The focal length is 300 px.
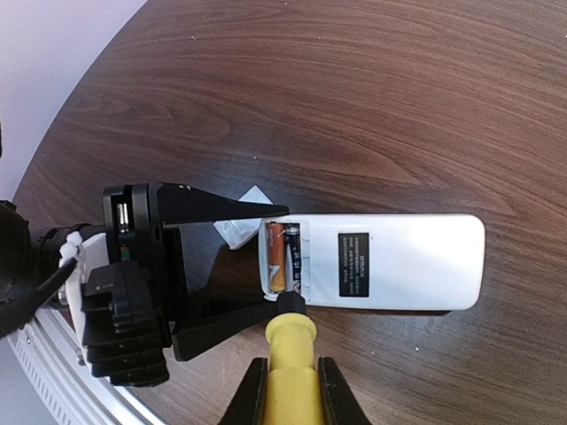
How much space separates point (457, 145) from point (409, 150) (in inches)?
1.67

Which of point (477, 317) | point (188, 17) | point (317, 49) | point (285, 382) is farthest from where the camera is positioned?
point (188, 17)

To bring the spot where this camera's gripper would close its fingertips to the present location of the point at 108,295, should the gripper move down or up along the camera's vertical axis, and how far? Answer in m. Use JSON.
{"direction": "up", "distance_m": 0.029}

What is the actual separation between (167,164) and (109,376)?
0.839ft

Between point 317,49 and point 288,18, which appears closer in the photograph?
point 317,49

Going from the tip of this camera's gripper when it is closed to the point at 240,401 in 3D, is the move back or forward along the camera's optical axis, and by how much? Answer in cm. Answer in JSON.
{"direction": "back", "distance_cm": 2.7}

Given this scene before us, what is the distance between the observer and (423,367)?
170mm

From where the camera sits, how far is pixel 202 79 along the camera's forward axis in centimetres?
32.8

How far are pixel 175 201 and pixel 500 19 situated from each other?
40.2 cm

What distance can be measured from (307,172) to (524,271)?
0.619 ft

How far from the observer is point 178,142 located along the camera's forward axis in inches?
11.82

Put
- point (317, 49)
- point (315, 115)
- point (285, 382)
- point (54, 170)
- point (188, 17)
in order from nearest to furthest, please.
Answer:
point (285, 382)
point (315, 115)
point (317, 49)
point (54, 170)
point (188, 17)

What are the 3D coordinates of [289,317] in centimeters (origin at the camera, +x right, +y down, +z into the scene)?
(0.1, 3.7, 10.1)

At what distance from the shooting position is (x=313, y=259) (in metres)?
0.170

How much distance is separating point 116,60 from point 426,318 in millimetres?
585

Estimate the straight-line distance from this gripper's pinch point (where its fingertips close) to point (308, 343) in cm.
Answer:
1.2

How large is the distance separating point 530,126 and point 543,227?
95 mm

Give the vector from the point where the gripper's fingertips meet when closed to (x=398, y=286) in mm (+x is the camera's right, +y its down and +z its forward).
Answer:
(59, -13, 63)

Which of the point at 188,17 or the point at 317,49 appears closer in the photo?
the point at 317,49

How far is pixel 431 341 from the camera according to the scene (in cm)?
17.4

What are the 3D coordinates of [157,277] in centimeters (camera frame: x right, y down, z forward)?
(-6.8, 3.5, 14.4)

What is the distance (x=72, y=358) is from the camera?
24.9cm

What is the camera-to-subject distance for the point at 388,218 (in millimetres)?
158

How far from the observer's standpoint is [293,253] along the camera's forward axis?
17.5cm

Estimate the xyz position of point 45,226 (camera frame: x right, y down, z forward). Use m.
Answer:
(-0.350, 0.022, 0.336)

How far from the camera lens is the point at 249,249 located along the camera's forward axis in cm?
23.5

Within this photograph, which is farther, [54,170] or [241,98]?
[54,170]
